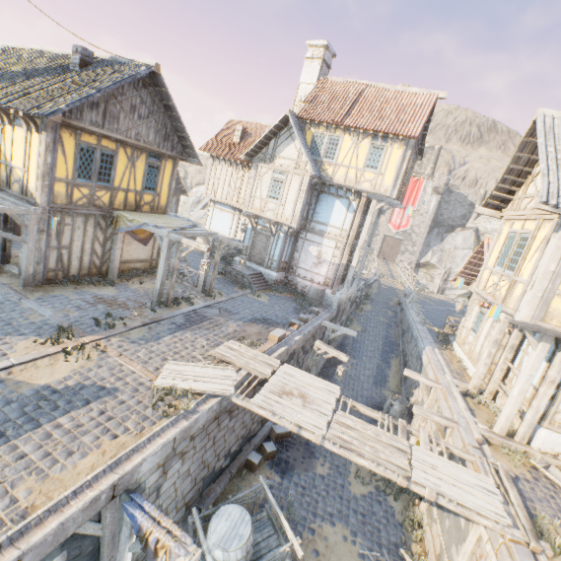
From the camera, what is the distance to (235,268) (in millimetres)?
18622

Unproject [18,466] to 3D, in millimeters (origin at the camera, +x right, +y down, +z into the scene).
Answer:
(-4443, 3155, 5603)

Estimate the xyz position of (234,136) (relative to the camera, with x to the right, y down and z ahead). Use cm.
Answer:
(-325, -1029, 2234)

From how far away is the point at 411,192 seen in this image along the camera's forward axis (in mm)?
47618

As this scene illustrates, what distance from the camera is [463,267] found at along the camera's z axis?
1671cm

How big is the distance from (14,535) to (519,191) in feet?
50.4

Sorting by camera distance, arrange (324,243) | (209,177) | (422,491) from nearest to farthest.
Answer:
(422,491), (324,243), (209,177)

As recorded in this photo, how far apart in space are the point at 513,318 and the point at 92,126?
50.0 ft

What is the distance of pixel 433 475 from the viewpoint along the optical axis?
7.47 m

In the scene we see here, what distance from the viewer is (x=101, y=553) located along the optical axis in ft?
19.9

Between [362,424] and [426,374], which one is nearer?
[362,424]

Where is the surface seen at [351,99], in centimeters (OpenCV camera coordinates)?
(402, -1021, 1734)

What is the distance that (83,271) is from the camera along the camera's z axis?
13.4m

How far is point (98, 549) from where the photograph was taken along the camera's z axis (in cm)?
599

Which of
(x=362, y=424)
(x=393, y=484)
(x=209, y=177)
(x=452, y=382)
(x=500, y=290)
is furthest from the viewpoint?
(x=209, y=177)

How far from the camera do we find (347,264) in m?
20.7

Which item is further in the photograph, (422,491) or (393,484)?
(393,484)

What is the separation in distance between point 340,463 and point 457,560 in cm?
461

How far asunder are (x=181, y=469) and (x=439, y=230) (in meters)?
52.3

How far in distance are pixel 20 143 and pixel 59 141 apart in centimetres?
157

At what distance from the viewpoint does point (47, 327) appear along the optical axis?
31.6ft

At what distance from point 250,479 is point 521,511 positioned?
725 cm

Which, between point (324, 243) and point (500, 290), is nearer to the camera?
point (500, 290)
